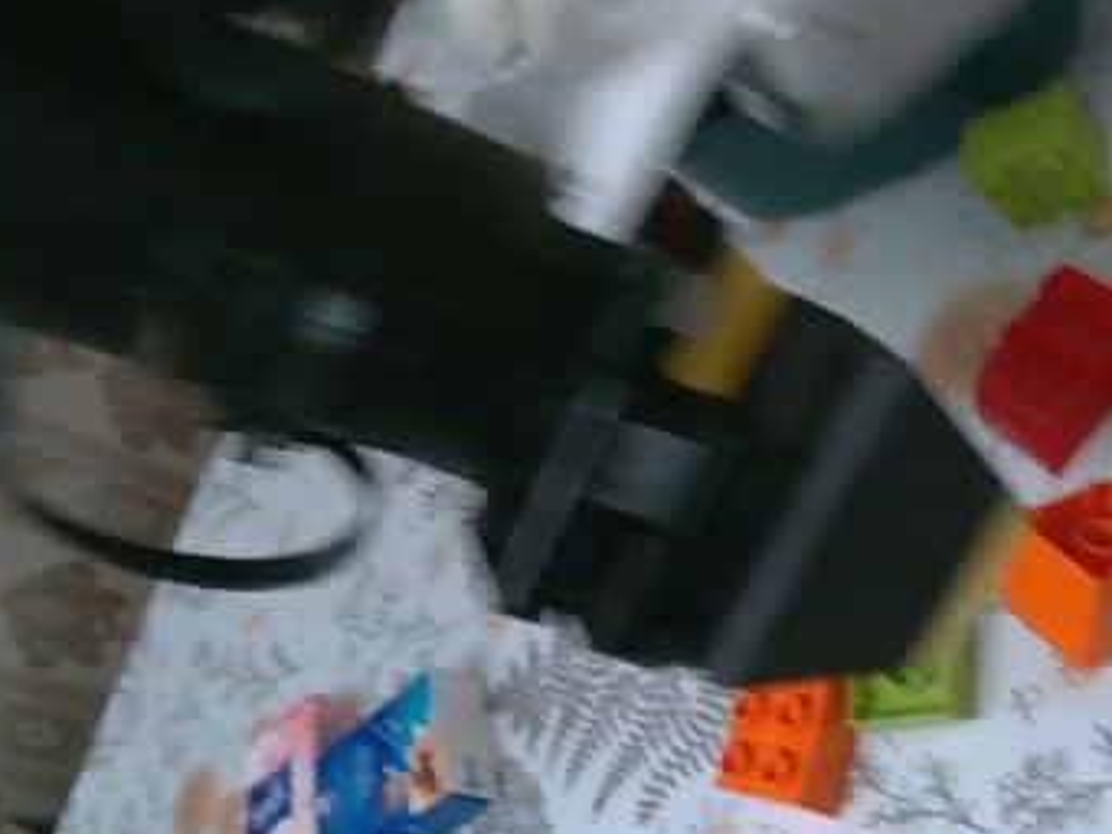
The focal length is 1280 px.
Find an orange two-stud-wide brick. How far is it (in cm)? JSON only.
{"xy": [1100, 564], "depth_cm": 30.6}
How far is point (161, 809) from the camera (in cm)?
62.6
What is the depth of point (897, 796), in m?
0.34
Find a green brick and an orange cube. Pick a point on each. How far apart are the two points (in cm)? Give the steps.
Green brick: at (1035, 155), depth ≈ 35.4 cm
Orange cube: at (786, 740), depth ≈ 35.3 cm
Offset across the image ≈ 17.6 cm
Depth offset = 35.4 - 35.3 = 0.1 cm
Straight-line distance = √(offset across the image² + depth offset²) = √(17.6² + 0.1²) = 17.6 cm
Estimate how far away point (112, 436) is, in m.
0.76
